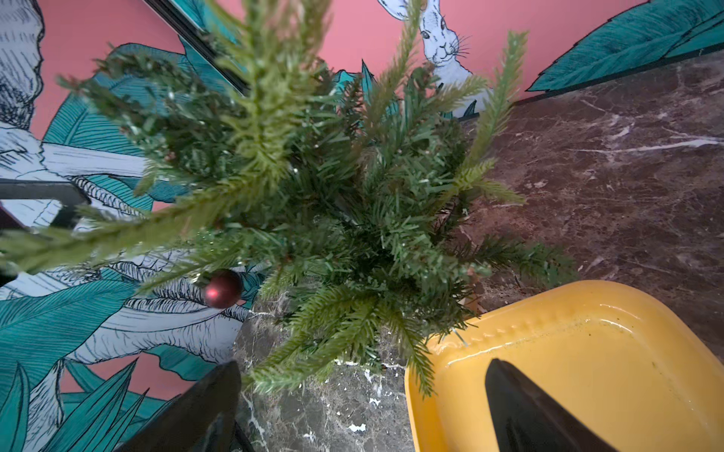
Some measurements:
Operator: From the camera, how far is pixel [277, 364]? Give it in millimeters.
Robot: approximately 156 millimeters
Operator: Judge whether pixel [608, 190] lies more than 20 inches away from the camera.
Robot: no
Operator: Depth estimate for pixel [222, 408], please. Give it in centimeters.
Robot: approximately 8.5 centimeters
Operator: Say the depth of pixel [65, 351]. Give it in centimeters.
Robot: approximately 51.7 centimeters
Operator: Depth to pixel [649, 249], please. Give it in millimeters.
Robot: approximately 273 millimeters
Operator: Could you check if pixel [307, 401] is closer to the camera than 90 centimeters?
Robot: yes
